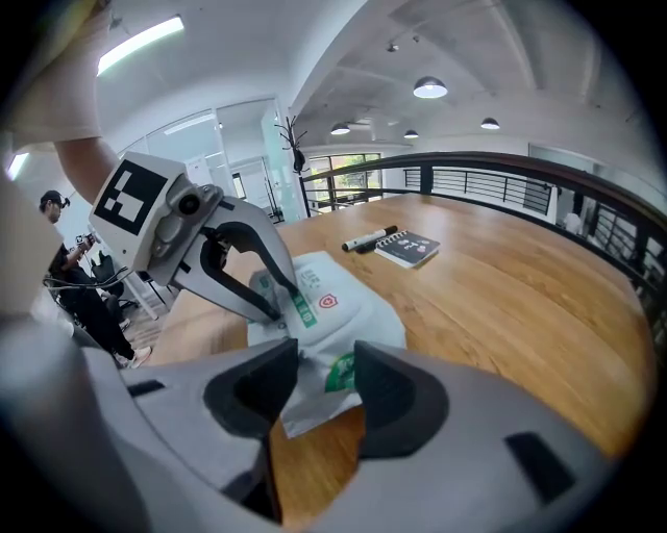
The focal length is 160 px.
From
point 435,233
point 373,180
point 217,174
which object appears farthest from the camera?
point 373,180

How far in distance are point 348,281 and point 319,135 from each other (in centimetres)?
580.1

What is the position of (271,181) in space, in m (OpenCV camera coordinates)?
(-1.321, -1.984, 3.412)

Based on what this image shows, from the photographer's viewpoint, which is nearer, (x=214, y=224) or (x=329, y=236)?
(x=214, y=224)

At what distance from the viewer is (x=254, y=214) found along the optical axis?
133mm

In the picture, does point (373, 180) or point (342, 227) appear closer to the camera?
point (342, 227)

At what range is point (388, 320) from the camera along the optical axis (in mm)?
122

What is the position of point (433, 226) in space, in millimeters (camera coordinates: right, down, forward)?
(272, -96, 350)

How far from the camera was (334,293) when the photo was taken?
146 mm

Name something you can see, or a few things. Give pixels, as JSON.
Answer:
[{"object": "person", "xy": [52, 213]}]

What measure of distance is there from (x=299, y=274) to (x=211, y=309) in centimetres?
17.6

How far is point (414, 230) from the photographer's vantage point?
34.4 centimetres

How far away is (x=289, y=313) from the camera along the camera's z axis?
0.450ft

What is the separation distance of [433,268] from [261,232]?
240 mm

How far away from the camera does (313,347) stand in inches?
4.19

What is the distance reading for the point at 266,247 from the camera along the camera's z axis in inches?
5.18

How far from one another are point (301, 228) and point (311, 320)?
0.415 meters

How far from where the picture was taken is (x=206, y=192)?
11.0 centimetres
